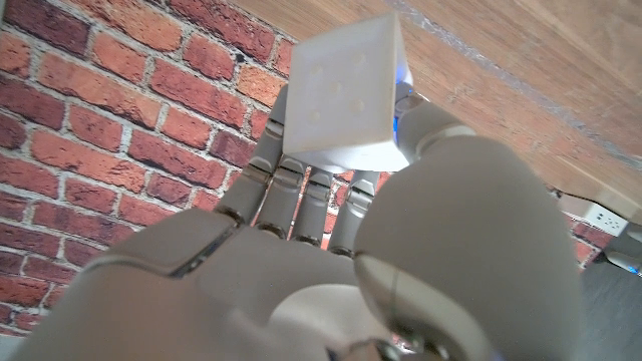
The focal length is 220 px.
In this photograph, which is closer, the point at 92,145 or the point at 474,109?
the point at 474,109

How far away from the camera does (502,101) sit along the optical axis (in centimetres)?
29.7

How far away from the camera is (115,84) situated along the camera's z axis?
1.384 feet

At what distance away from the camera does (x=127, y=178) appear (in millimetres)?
472

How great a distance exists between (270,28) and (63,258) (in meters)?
0.654

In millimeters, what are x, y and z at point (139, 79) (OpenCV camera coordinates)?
(-352, -192, 425)

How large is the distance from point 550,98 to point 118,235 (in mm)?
782

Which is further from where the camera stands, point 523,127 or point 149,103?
point 149,103

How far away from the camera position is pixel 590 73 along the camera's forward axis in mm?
186

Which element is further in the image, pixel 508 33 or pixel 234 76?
pixel 234 76

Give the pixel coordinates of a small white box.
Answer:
(345,94)

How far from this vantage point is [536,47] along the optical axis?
185 mm

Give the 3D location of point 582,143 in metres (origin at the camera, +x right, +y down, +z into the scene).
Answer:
(0.353, -0.057, 0.306)

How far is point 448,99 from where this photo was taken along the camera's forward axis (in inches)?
14.60

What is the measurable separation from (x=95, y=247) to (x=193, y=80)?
0.419 metres

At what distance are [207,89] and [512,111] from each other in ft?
1.708

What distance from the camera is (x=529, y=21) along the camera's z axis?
0.543ft

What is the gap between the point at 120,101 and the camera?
16.94 inches
